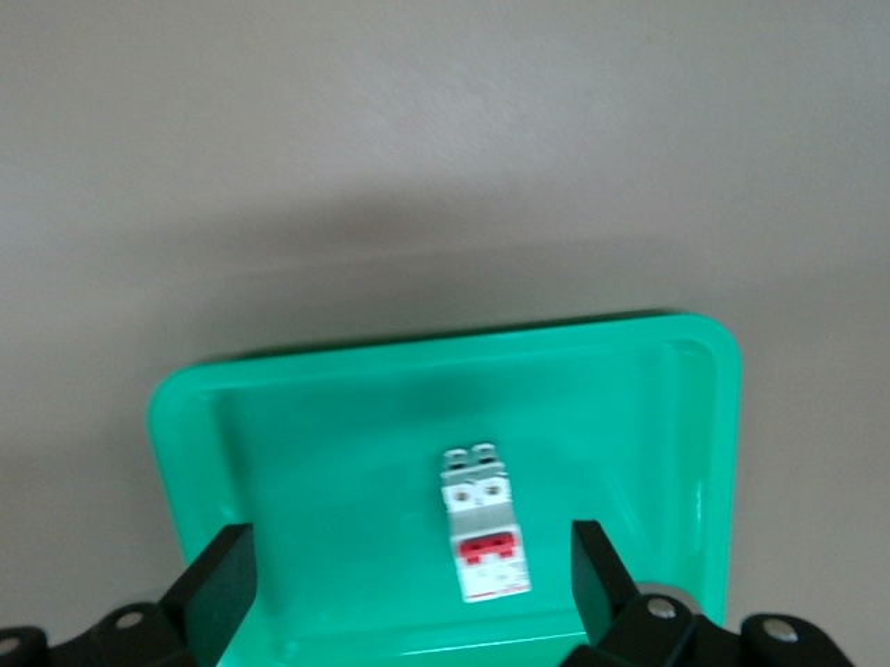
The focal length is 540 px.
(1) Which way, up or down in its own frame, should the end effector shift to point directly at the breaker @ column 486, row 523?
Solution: Down
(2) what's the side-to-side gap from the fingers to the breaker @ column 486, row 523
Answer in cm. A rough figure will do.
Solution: Right: 3 cm
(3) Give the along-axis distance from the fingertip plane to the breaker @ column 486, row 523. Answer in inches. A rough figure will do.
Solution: 5 in
